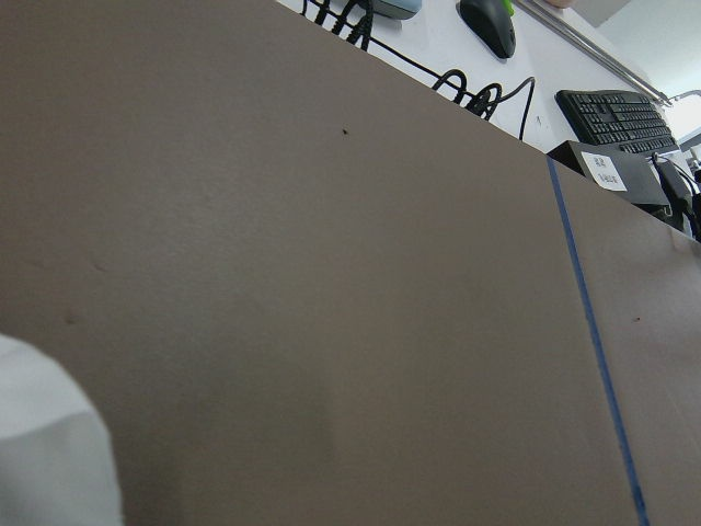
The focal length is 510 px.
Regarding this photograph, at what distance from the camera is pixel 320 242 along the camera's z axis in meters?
0.243

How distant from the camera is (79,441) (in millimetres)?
151

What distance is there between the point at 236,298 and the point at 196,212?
4.0 centimetres

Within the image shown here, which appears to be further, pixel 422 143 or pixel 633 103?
pixel 633 103

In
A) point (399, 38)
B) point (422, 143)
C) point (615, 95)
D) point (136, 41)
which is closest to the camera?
point (136, 41)

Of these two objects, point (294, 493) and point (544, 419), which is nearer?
point (294, 493)

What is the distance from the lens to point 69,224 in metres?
0.177

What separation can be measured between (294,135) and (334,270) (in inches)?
3.00

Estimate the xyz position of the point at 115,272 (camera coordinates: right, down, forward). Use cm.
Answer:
(-8.4, 0.4, 18.0)

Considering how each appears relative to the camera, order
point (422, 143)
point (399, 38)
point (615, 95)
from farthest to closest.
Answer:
point (615, 95)
point (399, 38)
point (422, 143)

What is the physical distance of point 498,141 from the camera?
1.300ft

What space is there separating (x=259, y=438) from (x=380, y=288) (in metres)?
0.099

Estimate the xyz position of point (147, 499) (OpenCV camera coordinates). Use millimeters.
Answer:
(-63, 74, 156)

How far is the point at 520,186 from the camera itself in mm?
388

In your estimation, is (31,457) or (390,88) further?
(390,88)

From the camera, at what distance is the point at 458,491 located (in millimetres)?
230

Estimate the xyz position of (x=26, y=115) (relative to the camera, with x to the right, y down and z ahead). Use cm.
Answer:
(-11.8, -5.3, 18.4)

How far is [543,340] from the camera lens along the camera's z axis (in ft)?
1.053

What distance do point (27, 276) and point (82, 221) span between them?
0.027 m

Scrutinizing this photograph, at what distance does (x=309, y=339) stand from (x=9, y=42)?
16.4cm

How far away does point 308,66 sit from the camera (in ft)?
0.963

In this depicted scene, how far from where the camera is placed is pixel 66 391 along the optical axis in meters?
0.154

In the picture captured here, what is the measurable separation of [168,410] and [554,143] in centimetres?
69.8
